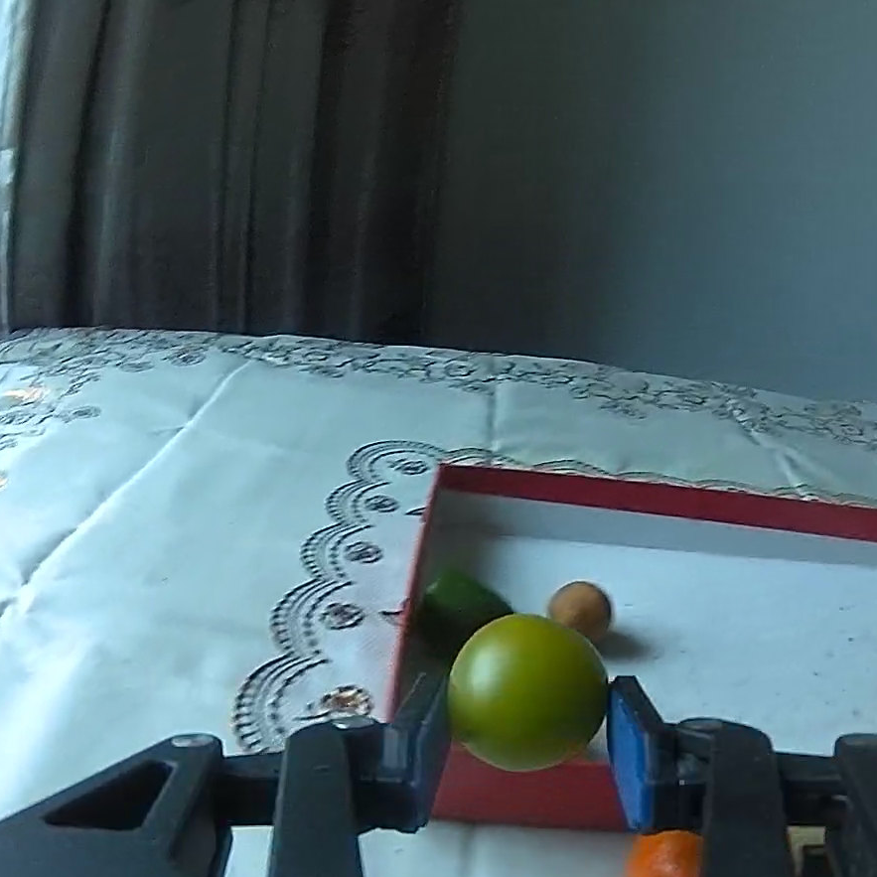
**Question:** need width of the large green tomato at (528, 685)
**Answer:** 30 mm.

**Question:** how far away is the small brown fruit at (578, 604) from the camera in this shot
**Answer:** 282 mm.

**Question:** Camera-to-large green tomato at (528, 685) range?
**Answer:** 135 mm.

